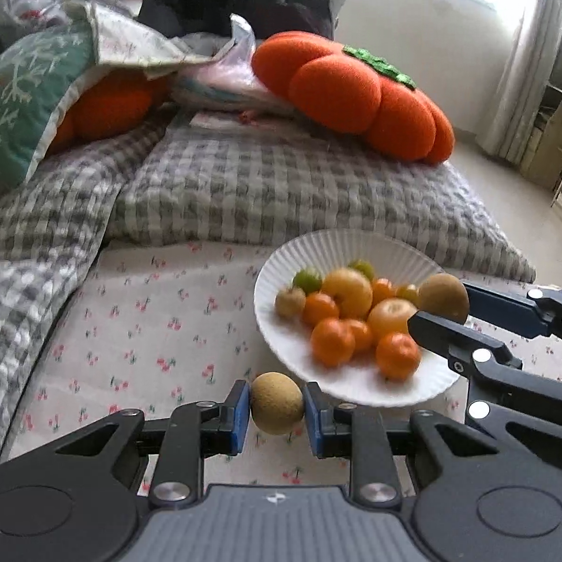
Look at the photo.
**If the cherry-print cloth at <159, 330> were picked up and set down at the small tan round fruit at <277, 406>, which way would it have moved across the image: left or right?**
Right.

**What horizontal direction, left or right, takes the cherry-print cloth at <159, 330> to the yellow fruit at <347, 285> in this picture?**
Right.

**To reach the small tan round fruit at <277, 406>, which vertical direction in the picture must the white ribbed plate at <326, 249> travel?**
Down.

